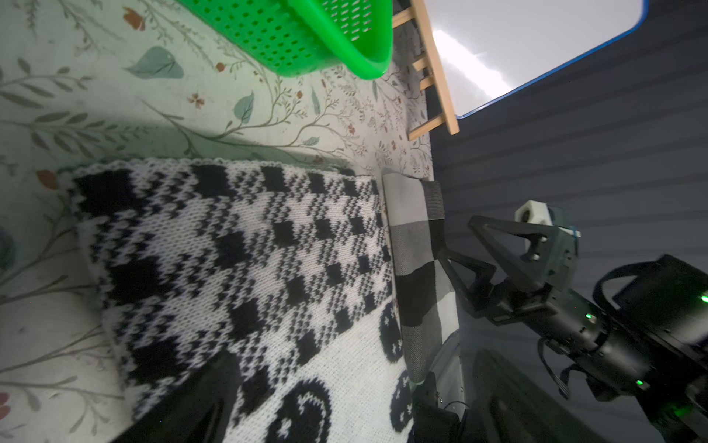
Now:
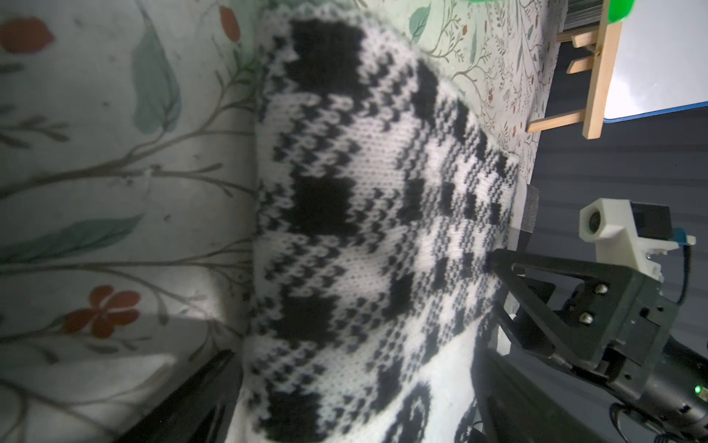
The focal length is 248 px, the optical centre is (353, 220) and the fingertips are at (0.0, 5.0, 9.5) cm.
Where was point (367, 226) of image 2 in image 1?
[183, 280]
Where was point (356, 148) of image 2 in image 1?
[150, 236]
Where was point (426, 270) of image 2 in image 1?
[273, 293]
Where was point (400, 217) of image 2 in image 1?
[219, 265]
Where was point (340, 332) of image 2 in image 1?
[190, 361]
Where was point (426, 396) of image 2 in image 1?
[320, 390]
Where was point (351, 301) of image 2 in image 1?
[191, 335]
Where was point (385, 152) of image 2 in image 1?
[181, 229]
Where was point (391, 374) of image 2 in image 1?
[256, 381]
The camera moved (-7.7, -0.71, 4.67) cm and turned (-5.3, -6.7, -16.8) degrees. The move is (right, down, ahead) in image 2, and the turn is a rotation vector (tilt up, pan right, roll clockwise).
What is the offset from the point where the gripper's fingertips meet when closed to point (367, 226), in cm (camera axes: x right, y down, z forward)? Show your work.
Match in image 1: (183, 280)
Lens distortion: small
With the camera's turn undone = (183, 280) rotated by (5.3, 6.7, 16.8) degrees = (218, 210)
Parallax in x = 218 - 367 = -149 px
Pixels from centre = 218 - 353 = -135 px
Depth = (focal length · move right - pixels from centre · move ahead) / parallax = (248 · (-7.7) - (-135) · 4.67) / (-149) = (-1909.6 - (-630.45)) / (-149) = -1279.15 / (-149) = 8.6 cm
Right of the camera = (x - centre x) · depth / focal length = (367 - 353) · 8.6 / 248 = 0.5 cm
Down from the camera = (y - centre y) · depth / focal length = (226 - 220) · 8.6 / 248 = 0.2 cm
From the fingertips = (right, down, depth) - fingertips = (0.5, 0.2, 8.6) - (0.0, 5.0, 9.5) = (0.5, -4.8, -0.9) cm
Between the fingers? no
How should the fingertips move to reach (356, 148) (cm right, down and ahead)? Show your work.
Match in image 1: (150, 236)
Lens distortion: small
With the camera's turn undone = (150, 236) rotated by (5.3, 6.7, 16.8) degrees = (199, 162)
Parallax in x = 199 - 356 = -157 px
Pixels from centre = 199 - 353 = -154 px
Depth = (focal length · move right - pixels from centre · move ahead) / parallax = (248 · (-7.7) - (-154) · 4.67) / (-157) = (-1909.6 - (-719.18)) / (-157) = -1190.42 / (-157) = 7.6 cm
Right of the camera = (x - centre x) · depth / focal length = (356 - 353) · 7.6 / 248 = 0.1 cm
Down from the camera = (y - centre y) · depth / focal length = (148 - 220) · 7.6 / 248 = -2.2 cm
From the fingertips = (right, down, depth) - fingertips = (0.1, -2.2, 7.6) - (0.0, 5.0, 9.5) = (0.1, -7.2, -1.9) cm
Between the fingers? no
